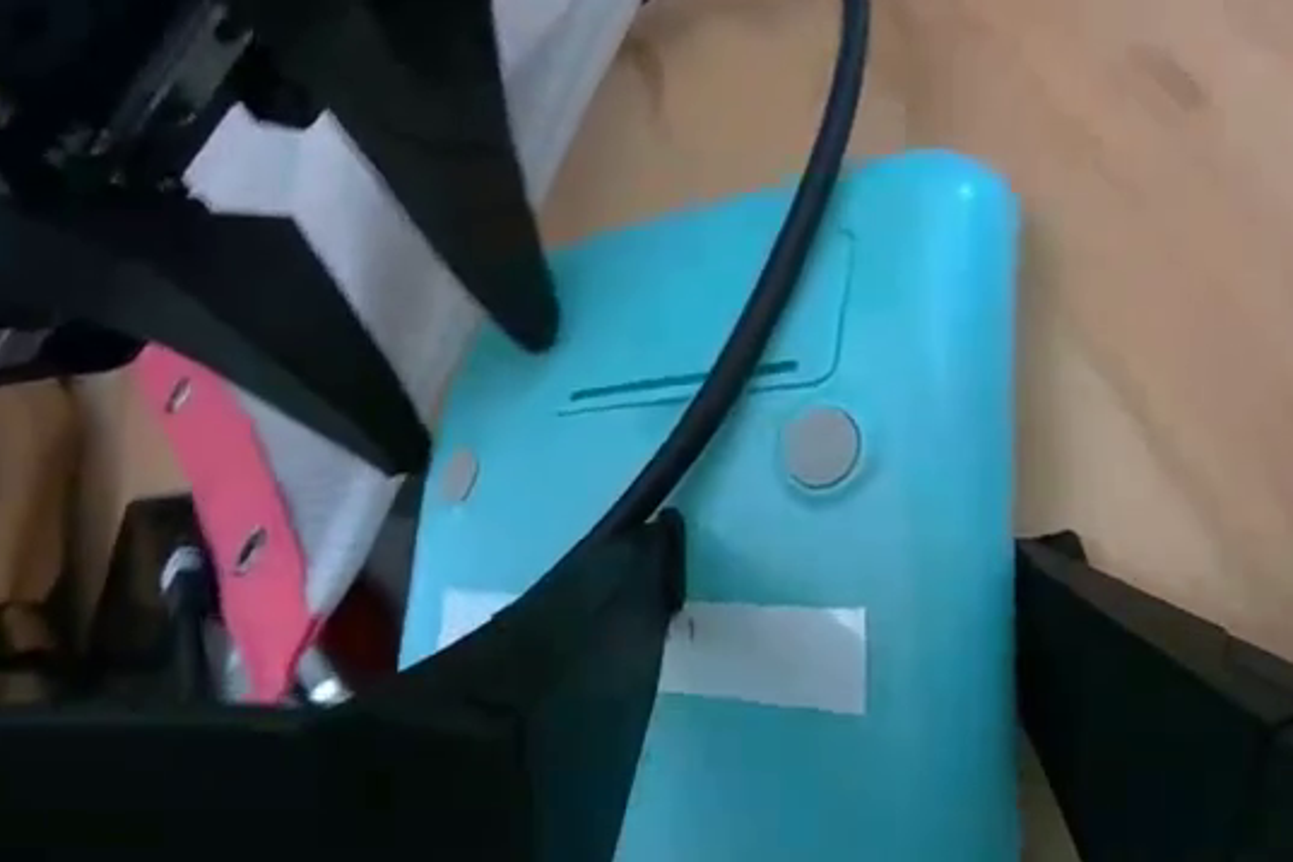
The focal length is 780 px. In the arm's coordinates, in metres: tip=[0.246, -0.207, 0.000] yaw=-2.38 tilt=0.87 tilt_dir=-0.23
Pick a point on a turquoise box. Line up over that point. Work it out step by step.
Turquoise box: at (790, 555)
Where the gripper would land: (820, 577)
Offset right in the image ≈ 0.004 m
Offset up in the image ≈ 0.000 m
Image right, in the arm's axes = (cos(yaw), sin(yaw)) = (cos(-2.38), sin(-2.38)) = (-0.724, -0.690)
Image up, in the arm's axes = (-sin(yaw), cos(yaw)) = (0.690, -0.724)
Move = offset right × image right + offset up × image up = 0.004 × (-0.724, -0.690) + 0.000 × (0.690, -0.724) = (-0.003, -0.003) m
Target = tip + move = (0.246, -0.207) + (-0.003, -0.003) = (0.243, -0.210) m
Length of the move = √((-0.003)² + (-0.003)²) = 0.004 m
Lined up before the move (within 0.02 m)? 0.004 < 0.02, so yes
